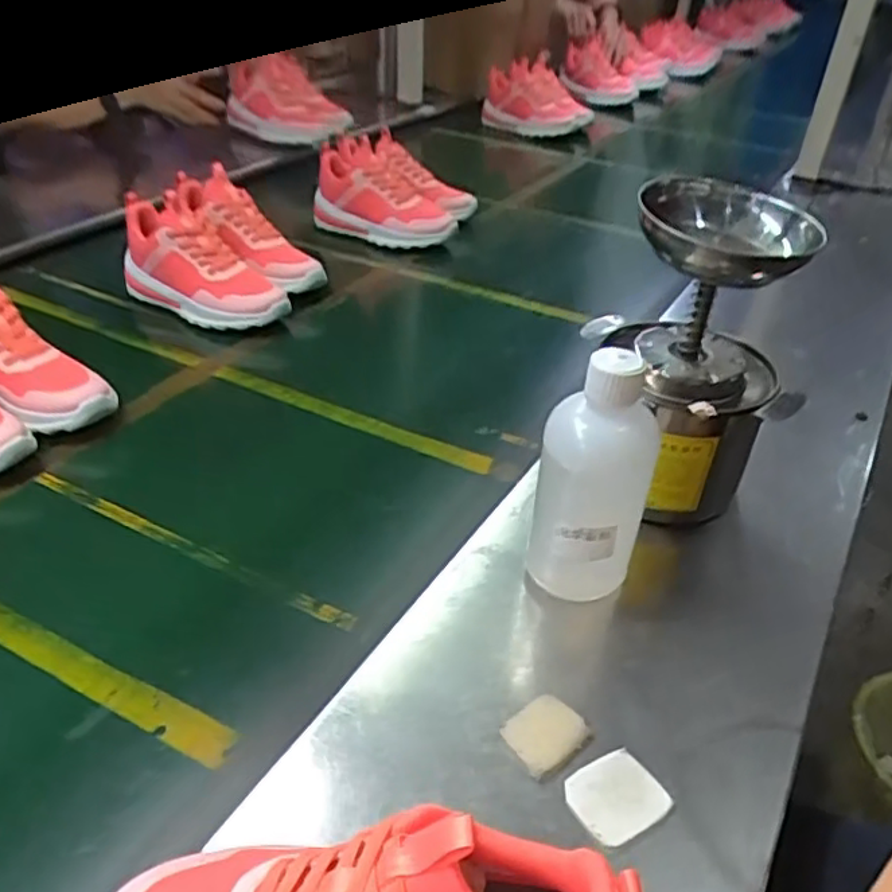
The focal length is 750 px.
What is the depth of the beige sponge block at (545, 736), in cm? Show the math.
Endpoints: (516, 757), (575, 710)
Physical span ≈ 4.5 cm
Apparent span = √((575 − 516)² + (757 − 710)²) = 75 px
Distance from the camera = focal length × physical span ÷ apparent span = 750 × 4.5 ÷ 75 = 45.0 cm
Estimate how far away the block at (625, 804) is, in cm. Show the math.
Endpoints: (589, 762), (642, 834)
Physical span ≈ 5.0 cm
Apparent span = √((642 − 589)² + (834 − 762)²) = 89 px
Distance from the camera = focal length × physical span ÷ apparent span = 750 × 5.0 ÷ 89 = 42.1 cm
